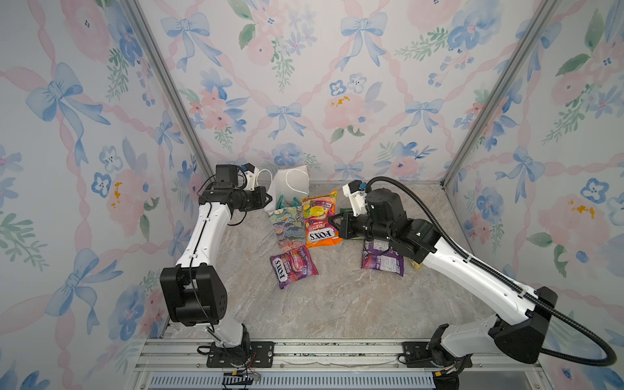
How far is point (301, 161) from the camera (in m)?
1.182
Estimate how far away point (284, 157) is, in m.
1.157
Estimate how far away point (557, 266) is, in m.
0.686
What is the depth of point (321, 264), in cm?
95.6
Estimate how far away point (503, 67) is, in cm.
84.8
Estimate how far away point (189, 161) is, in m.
1.059
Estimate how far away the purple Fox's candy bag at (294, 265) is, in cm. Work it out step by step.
Edge pixels: (275, 272), (312, 258)
Real span ≈ 14.7 cm
Span in the image = sqrt((312 - 275)^2 + (272 - 258)^2) = 40 px
Focal length ≈ 240 px
Distance = focal length * real span / span in the image = 240 * 14.7 / 40 = 88.2 cm
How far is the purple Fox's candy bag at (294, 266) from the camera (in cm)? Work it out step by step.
Edge pixels: (288, 251), (299, 280)
Real span ≈ 12.1 cm
Span in the image = sqrt((299 - 288)^2 + (280 - 251)^2) = 31 px
Distance = focal length * real span / span in the image = 240 * 12.1 / 31 = 93.7 cm
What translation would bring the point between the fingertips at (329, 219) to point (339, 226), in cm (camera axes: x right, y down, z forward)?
2.8, 1.7, -2.5
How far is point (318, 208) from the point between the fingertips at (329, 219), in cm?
4.7
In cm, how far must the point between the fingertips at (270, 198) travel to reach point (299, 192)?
10.5
